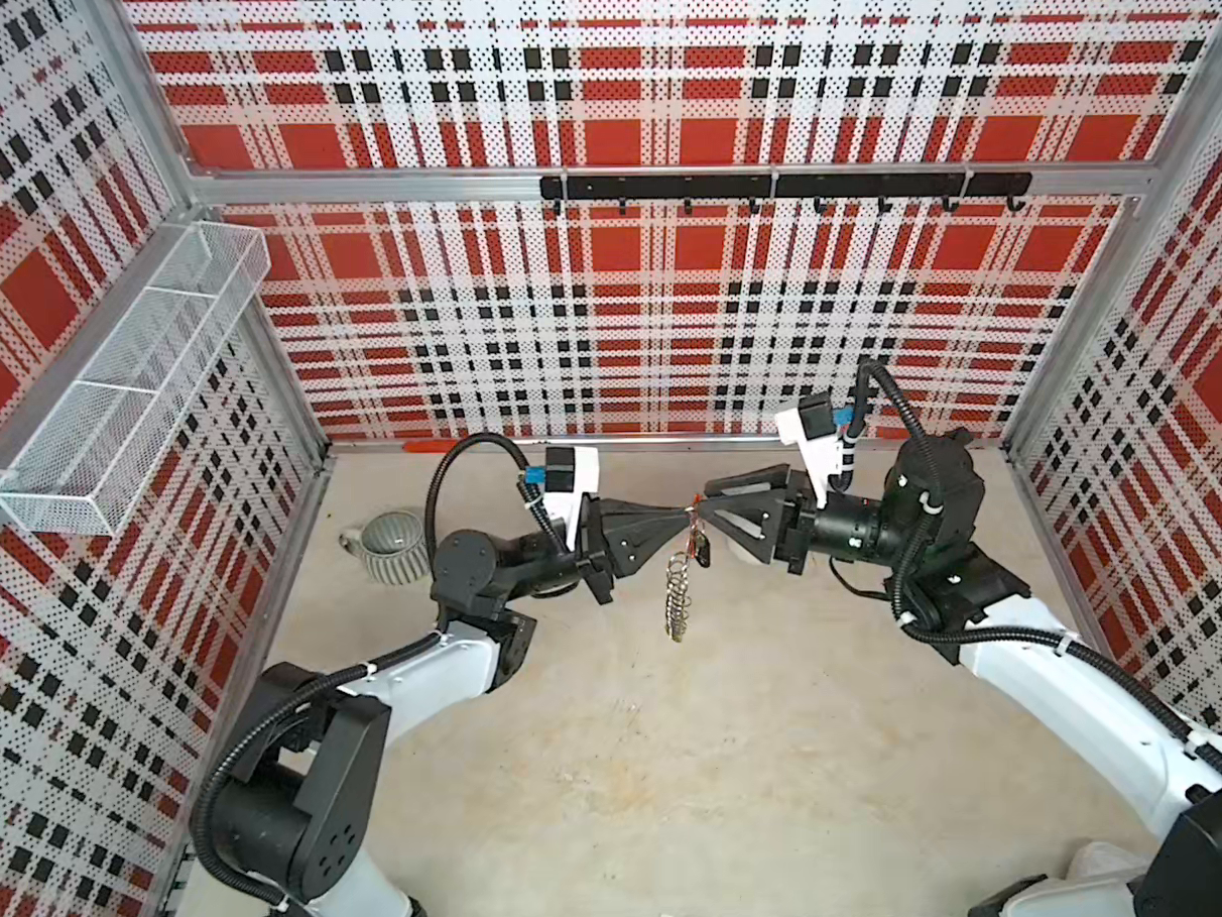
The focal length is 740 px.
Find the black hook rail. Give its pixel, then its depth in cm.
(687, 191), 91.0 cm
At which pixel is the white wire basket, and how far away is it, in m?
(219, 267), 0.912 m
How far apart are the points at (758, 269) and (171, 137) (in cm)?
75.2
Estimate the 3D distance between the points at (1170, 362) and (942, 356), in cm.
31.4
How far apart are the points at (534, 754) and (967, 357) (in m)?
0.889
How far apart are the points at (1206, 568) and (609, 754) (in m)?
0.738
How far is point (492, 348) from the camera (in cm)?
116.0
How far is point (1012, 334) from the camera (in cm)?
113.2
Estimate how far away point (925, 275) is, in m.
1.060
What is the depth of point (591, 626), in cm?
101.6
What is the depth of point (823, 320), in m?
1.125
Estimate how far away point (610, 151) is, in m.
0.915
